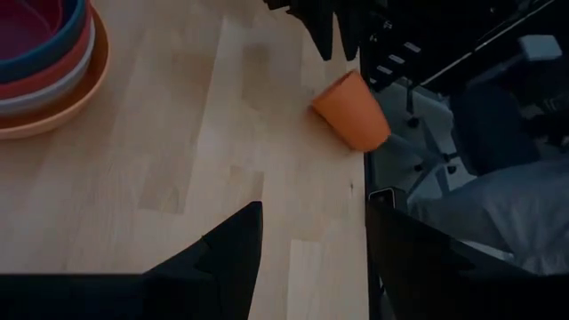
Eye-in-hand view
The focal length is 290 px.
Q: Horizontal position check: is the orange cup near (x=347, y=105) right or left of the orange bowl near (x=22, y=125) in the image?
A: Right
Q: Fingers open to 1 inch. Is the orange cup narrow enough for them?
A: No
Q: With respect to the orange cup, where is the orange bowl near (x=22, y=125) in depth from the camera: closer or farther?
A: Closer
